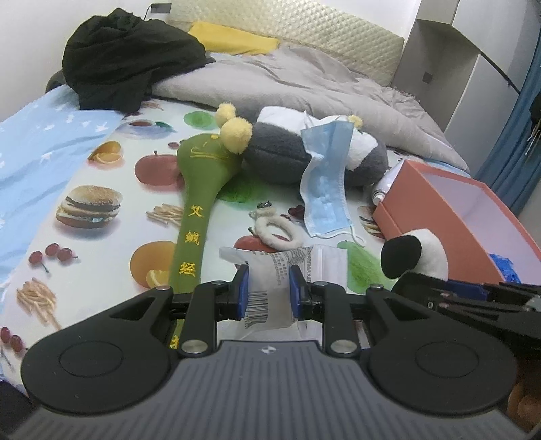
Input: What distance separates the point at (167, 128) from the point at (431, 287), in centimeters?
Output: Approximately 50.4 cm.
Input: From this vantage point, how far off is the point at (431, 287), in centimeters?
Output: Approximately 16.6 cm.
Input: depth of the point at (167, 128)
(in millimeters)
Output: Approximately 463 mm.
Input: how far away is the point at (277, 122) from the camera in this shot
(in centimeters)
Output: Approximately 36.1 cm.
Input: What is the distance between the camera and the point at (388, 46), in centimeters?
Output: Approximately 154.1 cm.
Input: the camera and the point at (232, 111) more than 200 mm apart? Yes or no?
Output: Yes.
